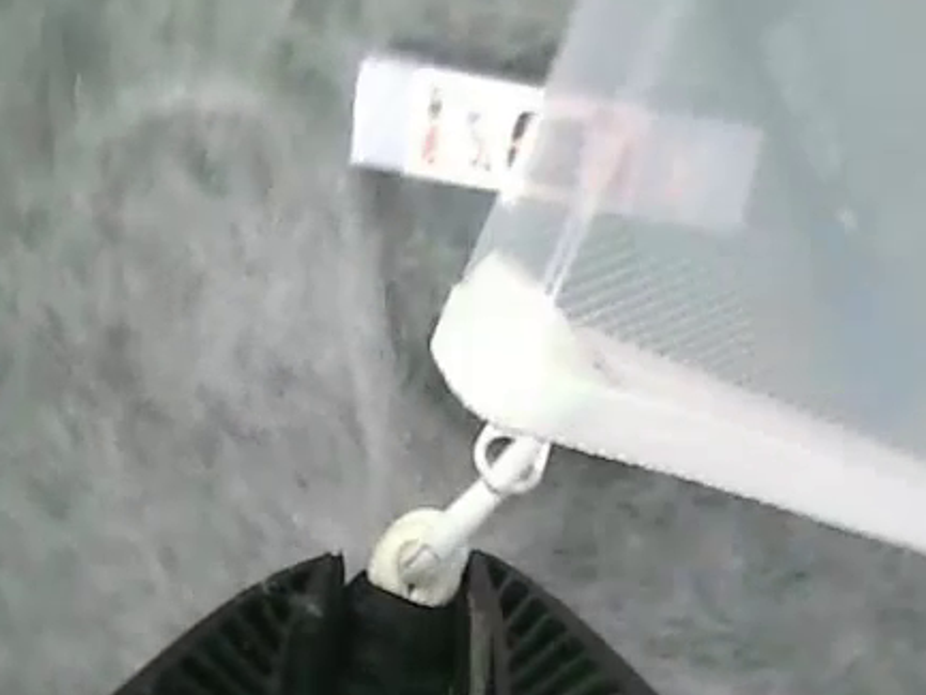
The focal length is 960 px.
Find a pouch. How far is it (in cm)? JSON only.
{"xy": [822, 236], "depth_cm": 16.1}
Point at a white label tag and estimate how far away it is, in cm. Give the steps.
Position in the image: (445, 129)
Edge pixels: (355, 110), (752, 185)
Apparent span = √((752 - 355)² + (185 - 110)²) = 404 px
True span ≈ 6.6 cm
Distance from the camera = focal length × true span / apparent span = 960 × 6.6 / 404 = 15.7 cm
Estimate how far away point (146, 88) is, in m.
0.15
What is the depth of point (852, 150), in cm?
15.6
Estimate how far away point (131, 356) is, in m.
0.17
